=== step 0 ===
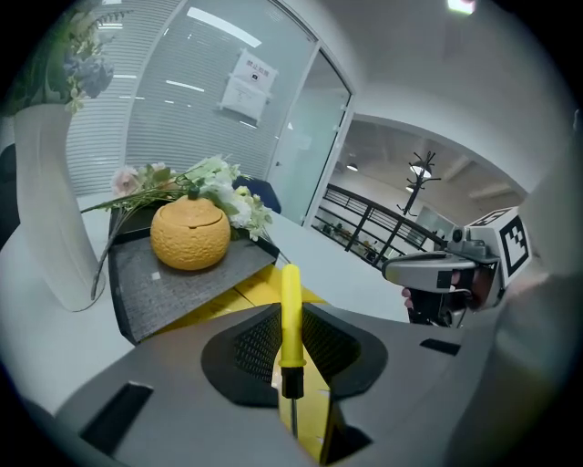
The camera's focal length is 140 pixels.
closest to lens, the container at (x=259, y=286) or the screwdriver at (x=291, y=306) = screwdriver
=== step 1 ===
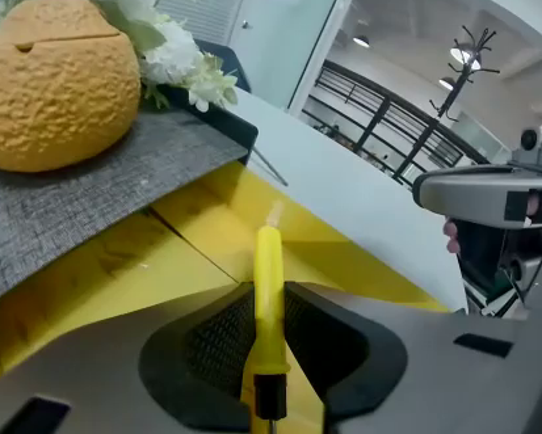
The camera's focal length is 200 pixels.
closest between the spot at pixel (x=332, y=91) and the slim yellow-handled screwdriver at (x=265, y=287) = slim yellow-handled screwdriver at (x=265, y=287)
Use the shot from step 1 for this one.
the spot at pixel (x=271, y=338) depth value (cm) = 10.1
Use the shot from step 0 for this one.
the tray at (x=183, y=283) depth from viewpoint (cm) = 12.0
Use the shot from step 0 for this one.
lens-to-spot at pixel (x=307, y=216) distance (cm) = 212.5
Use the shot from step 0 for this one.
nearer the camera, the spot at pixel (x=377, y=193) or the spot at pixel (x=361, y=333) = spot at pixel (x=361, y=333)
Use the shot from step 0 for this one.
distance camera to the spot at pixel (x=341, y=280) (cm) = 32.2
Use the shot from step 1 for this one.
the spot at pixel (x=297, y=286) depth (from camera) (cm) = 11.0
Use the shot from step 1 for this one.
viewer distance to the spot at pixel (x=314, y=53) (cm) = 138.5
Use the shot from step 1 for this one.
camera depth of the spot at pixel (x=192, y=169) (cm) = 10.0
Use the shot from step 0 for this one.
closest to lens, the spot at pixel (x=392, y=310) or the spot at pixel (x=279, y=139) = spot at pixel (x=392, y=310)
